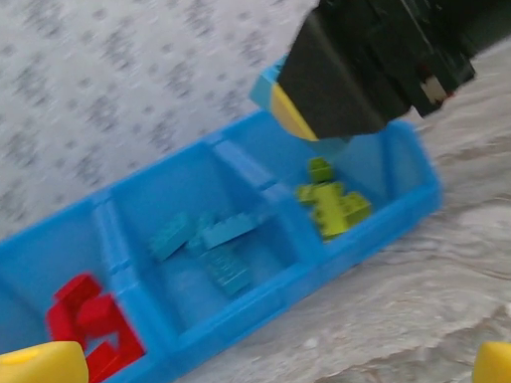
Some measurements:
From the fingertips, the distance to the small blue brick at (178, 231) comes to forty-one centimetres.
